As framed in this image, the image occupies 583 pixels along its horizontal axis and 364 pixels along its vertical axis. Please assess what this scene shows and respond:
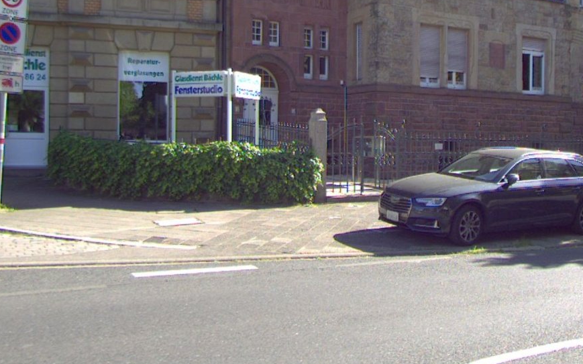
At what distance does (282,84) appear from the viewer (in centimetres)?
2047

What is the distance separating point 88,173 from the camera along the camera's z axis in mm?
14742

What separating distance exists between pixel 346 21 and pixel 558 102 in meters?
8.59

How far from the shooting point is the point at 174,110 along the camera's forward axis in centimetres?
1908

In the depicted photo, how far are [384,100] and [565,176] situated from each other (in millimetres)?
8937

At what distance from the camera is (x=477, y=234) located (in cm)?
1075

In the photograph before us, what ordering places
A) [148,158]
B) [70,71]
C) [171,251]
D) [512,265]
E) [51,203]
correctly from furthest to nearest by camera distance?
[70,71], [148,158], [51,203], [171,251], [512,265]

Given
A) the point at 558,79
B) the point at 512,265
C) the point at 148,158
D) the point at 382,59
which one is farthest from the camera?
the point at 558,79

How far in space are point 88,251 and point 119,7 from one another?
11140mm

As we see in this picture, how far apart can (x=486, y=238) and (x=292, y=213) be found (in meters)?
3.44

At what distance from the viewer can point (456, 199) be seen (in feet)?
34.2

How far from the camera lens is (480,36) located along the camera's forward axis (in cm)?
2146

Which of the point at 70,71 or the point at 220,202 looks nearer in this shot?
the point at 220,202

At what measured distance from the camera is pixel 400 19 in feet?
65.2

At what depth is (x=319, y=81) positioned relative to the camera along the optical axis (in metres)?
20.7

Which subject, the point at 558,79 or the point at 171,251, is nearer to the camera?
the point at 171,251

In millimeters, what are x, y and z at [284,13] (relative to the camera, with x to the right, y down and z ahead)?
(-215, -4974, 20075)

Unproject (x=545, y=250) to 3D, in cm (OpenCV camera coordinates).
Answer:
(365, 95, 935)

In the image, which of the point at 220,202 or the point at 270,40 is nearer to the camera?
the point at 220,202

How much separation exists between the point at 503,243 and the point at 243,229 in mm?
3964

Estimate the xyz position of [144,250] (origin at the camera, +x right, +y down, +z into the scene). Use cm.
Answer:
(-193, 86, 894)

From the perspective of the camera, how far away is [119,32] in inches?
729

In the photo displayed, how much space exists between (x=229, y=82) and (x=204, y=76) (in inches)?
22.4
